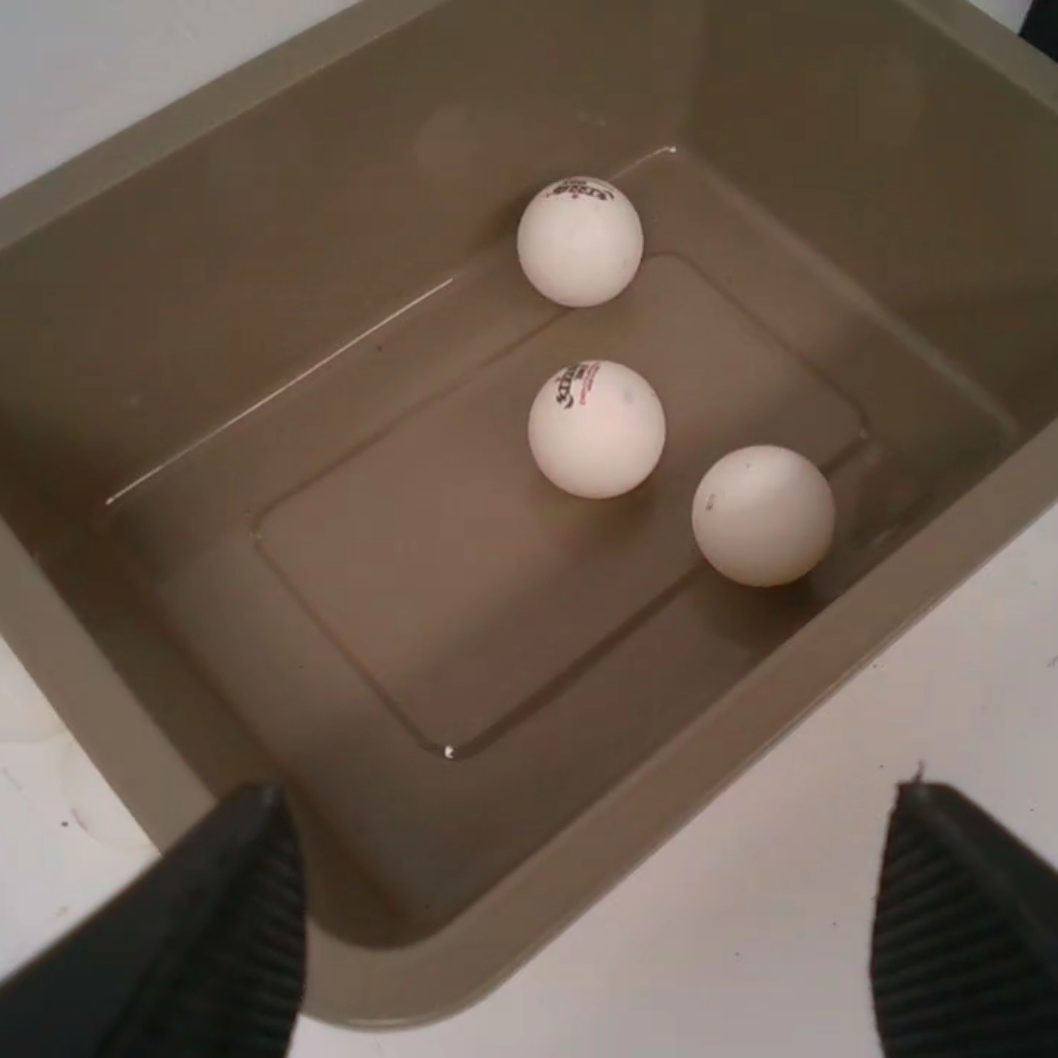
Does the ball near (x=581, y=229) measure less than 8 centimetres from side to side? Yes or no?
yes
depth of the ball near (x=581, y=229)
0.40 metres
